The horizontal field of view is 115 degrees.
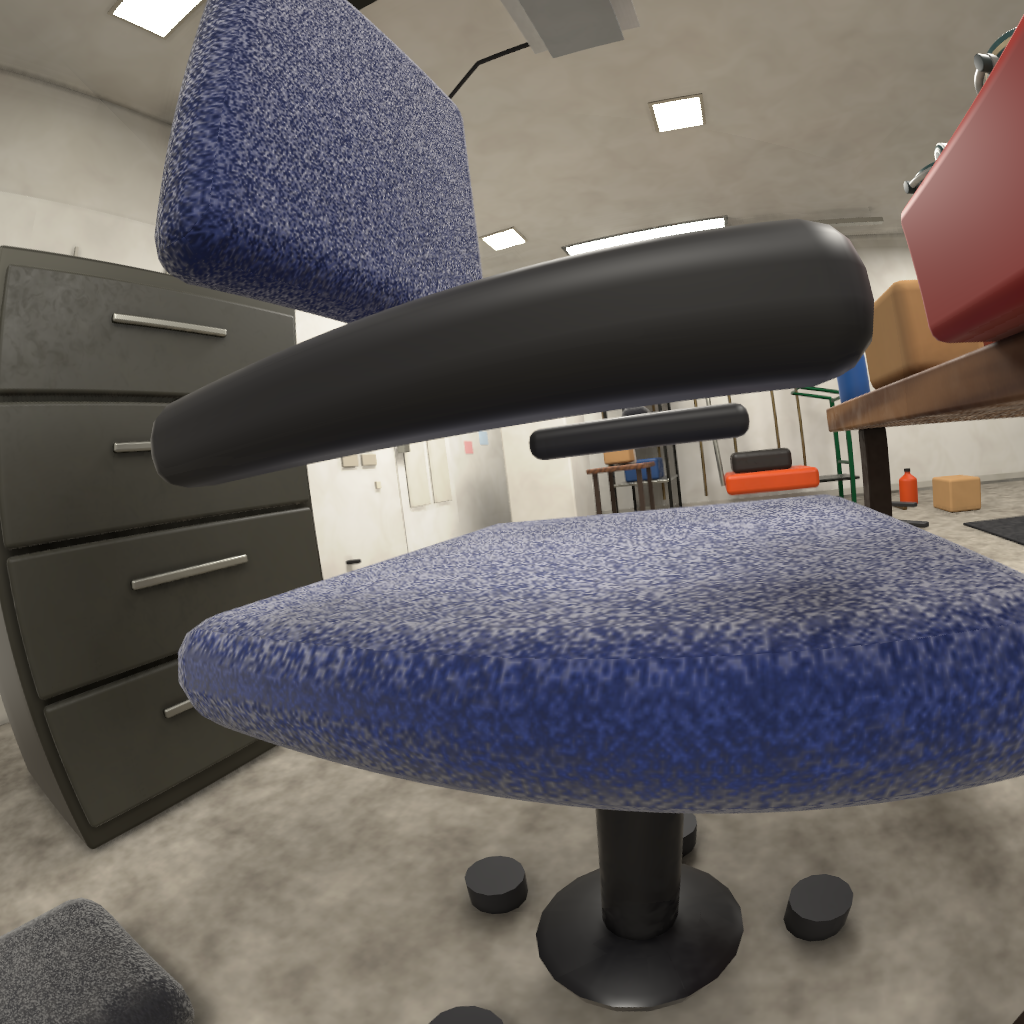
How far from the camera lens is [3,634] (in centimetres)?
66.4

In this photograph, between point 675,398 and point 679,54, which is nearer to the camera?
point 675,398

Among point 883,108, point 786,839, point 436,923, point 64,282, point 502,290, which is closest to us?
point 502,290

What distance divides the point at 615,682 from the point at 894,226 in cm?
697.7

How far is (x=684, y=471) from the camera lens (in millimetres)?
5858

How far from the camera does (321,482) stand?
338.9cm

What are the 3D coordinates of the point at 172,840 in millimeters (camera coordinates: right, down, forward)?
(-751, 727, 783)

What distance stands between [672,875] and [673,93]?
13.074 ft

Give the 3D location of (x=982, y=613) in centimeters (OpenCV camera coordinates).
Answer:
(19.1, 4.1, 14.1)

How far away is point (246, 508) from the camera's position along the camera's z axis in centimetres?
126.4

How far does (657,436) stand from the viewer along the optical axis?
2.313 ft

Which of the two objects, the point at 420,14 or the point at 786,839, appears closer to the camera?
the point at 786,839

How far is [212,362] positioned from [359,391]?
1.300 metres

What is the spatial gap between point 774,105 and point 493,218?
2783mm

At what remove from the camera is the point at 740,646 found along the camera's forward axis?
7.12 inches

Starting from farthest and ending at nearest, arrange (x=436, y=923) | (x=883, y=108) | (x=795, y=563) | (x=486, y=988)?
(x=883, y=108), (x=436, y=923), (x=486, y=988), (x=795, y=563)

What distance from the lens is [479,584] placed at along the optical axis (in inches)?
13.75

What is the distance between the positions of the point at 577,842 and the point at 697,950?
405 millimetres

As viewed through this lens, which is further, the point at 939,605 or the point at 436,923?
the point at 436,923

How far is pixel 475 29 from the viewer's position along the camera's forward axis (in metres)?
1.902

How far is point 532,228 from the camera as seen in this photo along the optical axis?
183.32 inches

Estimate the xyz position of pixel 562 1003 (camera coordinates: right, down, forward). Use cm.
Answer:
(6.7, 64.8, 44.6)

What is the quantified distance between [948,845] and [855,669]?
0.860 meters
